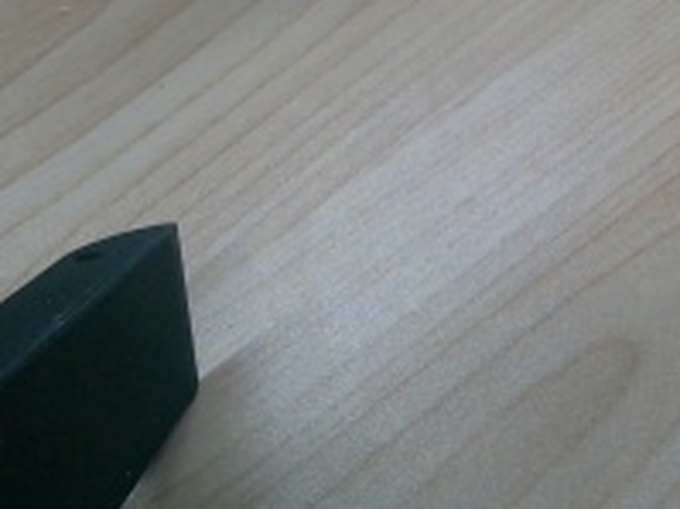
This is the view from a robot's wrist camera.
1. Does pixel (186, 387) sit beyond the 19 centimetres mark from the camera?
no
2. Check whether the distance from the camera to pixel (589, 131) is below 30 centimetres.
yes
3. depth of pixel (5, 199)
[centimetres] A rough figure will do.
around 14 centimetres
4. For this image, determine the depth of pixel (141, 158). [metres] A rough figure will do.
around 0.14 metres
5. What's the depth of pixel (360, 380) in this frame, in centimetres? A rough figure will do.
around 11 centimetres
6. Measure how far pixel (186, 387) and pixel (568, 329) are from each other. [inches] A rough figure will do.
around 2 inches
